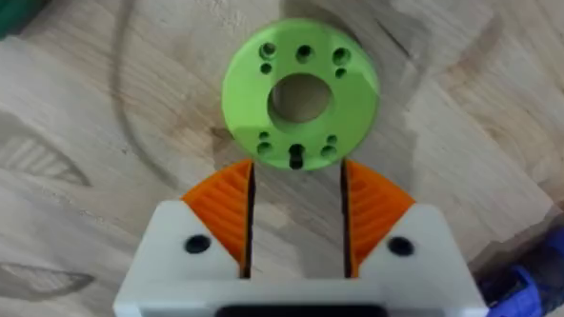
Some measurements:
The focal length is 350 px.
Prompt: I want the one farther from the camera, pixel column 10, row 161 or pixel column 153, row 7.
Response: Pixel column 10, row 161

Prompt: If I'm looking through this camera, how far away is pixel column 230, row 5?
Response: Approx. 0.188 meters

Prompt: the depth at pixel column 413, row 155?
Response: Approx. 0.233 meters

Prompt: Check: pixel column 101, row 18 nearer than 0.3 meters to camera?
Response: Yes

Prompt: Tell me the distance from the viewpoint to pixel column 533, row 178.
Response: Approx. 0.242 meters

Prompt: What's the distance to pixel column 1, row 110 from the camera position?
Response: Approx. 0.220 meters

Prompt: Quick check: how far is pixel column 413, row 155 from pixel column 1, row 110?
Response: Approx. 0.265 meters

